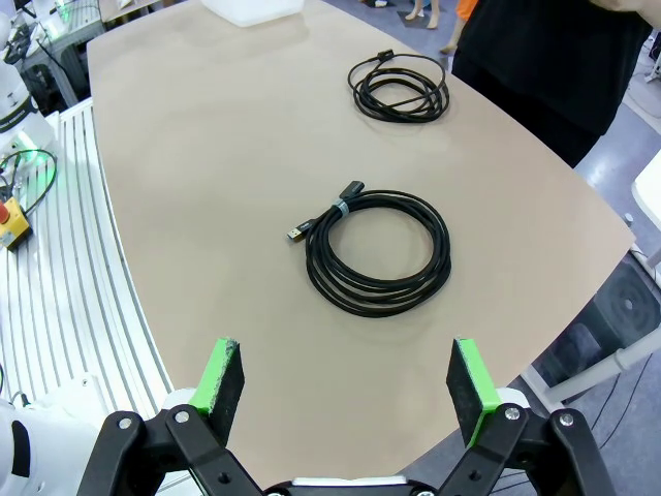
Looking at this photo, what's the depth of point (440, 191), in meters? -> 0.446 meters
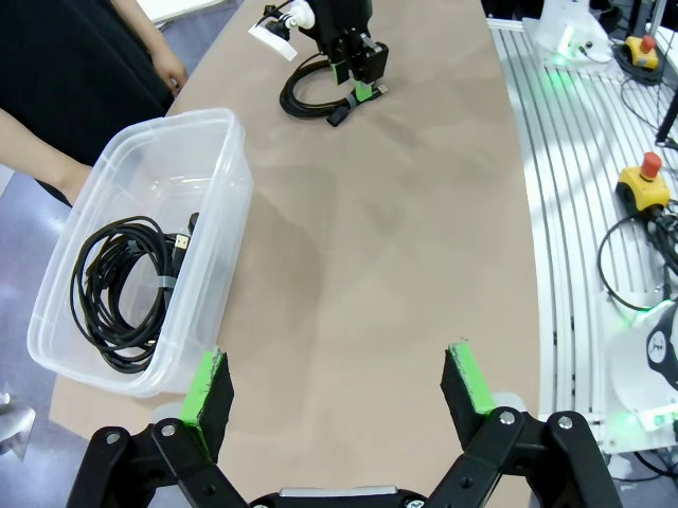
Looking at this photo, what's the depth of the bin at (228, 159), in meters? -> 0.383 meters
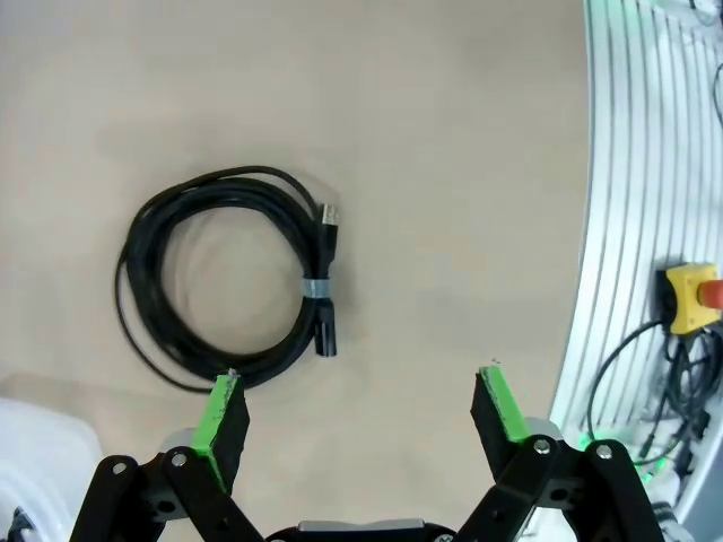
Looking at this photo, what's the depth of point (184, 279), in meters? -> 0.252 meters
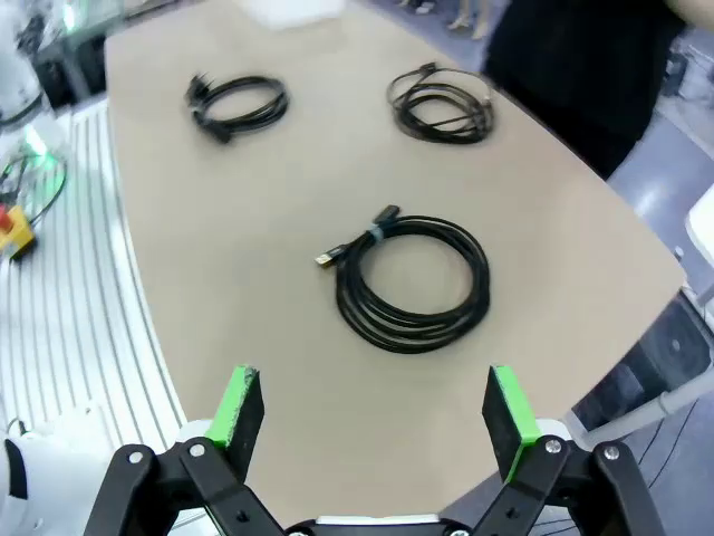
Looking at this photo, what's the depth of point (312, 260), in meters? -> 0.413 meters
